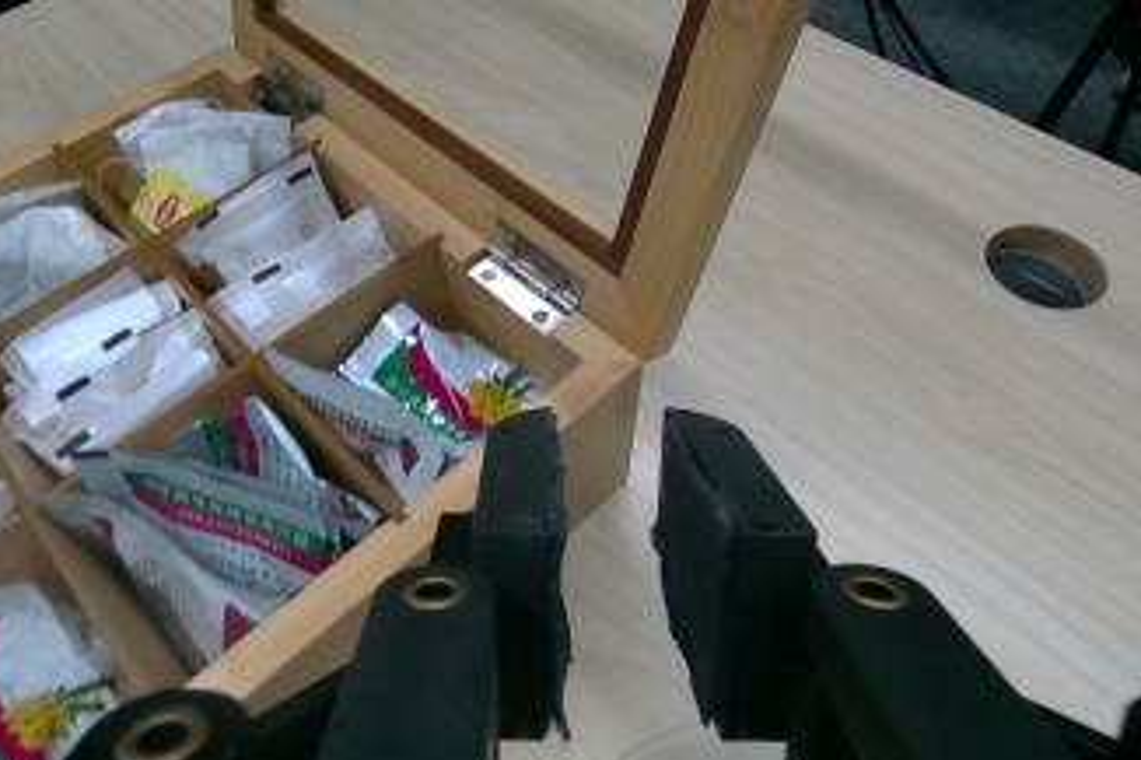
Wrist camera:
Sliding a ruler held flat across the picture from its bottom edge upward, which of the hinge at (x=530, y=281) or the lid does the ruler reach first?
Options: the lid | the hinge

the hinge

A time-of-flight sensor at the camera times light round trips. Which gives the longer round trip: the hinge or the lid?
Options: the hinge | the lid

the lid

If a function returns true when its first argument is farther from the camera, does `check(the hinge, the lid)` return true?
Options: yes | no

no

If you rotated this photo by 180 degrees, would the hinge be the higher of the two, compared with the lid?
Options: no | yes

yes

